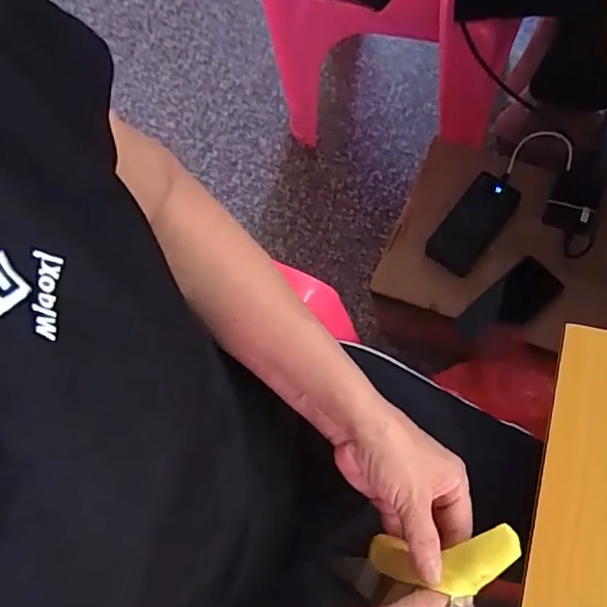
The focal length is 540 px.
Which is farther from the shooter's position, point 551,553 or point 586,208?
point 586,208

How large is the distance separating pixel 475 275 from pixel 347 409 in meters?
0.496

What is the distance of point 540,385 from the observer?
0.686 metres

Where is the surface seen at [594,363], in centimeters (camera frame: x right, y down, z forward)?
(22.5, 4.5, 37.7)

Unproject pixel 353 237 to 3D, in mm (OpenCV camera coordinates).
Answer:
(105, -118, 1030)

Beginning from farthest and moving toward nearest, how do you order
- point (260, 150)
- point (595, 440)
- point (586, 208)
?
1. point (260, 150)
2. point (586, 208)
3. point (595, 440)

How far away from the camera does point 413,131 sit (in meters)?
1.092

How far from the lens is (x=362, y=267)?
99.6 centimetres

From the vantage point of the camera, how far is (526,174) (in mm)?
802

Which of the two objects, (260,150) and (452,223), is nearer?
(452,223)

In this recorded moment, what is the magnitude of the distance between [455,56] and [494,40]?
0.066 metres

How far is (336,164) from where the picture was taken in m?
1.097

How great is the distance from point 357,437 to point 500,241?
1.766 feet

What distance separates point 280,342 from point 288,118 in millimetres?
862

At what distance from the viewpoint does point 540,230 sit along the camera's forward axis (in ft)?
2.530

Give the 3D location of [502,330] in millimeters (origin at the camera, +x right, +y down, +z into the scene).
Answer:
(290, 37, 736)

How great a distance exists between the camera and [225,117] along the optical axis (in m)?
1.205

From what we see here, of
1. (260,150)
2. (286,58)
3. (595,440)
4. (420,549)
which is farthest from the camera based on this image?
(260,150)

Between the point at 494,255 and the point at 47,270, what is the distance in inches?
26.36

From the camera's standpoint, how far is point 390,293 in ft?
2.616

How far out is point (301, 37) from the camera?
3.146 ft

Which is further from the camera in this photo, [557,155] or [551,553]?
[557,155]

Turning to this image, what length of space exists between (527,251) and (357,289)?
322mm
